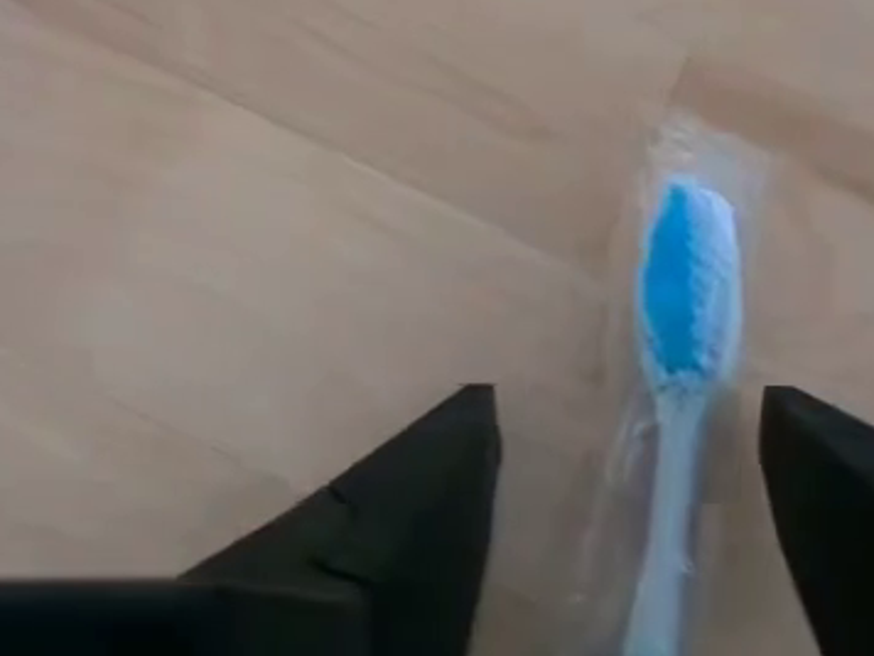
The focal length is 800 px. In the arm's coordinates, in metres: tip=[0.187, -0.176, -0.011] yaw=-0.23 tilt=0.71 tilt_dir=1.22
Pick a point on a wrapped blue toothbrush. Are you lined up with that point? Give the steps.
Wrapped blue toothbrush: pixel (681, 315)
Spot straight below the gripper: (625, 416)
Offset right in the image ~ 0.006 m
Offset up in the image ~ 0.012 m
Image right, in the arm's axes = (cos(yaw), sin(yaw)) = (cos(-0.23), sin(-0.23)) = (0.974, -0.228)
Image up, in the arm's axes = (-sin(yaw), cos(yaw)) = (0.228, 0.974)
Move = offset right * image right + offset up * image up = 0.006 * (0.974, -0.228) + 0.012 * (0.228, 0.974) = (0.009, 0.010) m
Goal = tip + move = (0.187, -0.176) + (0.009, 0.010) = (0.196, -0.166) m
Distance to move = sqrt(0.009**2 + 0.010**2) = 0.013 m
Lined up (within 0.02 m)? 0.013 < 0.02, so yes
